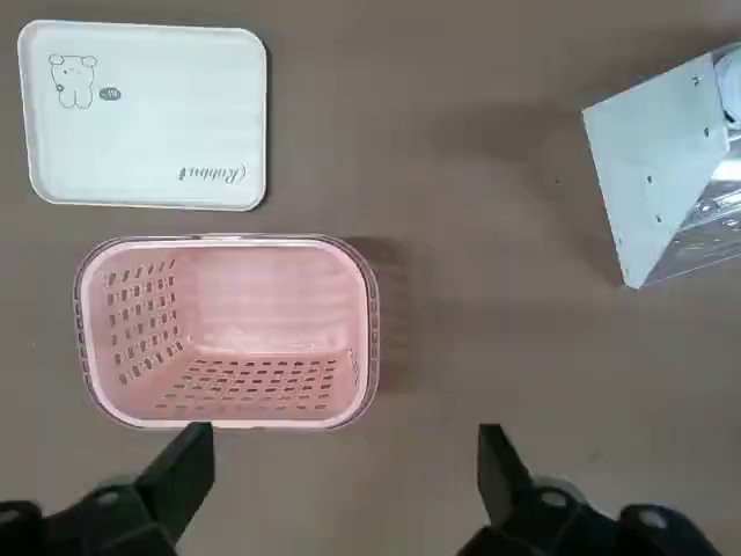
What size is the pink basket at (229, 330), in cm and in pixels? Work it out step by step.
True size ~ 29.6 cm
Edges: (79, 331), (378, 331)
Size in pixels = 378 - 79 = 299 px
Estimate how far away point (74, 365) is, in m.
0.627
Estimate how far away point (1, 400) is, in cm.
63.7
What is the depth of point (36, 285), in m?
0.609
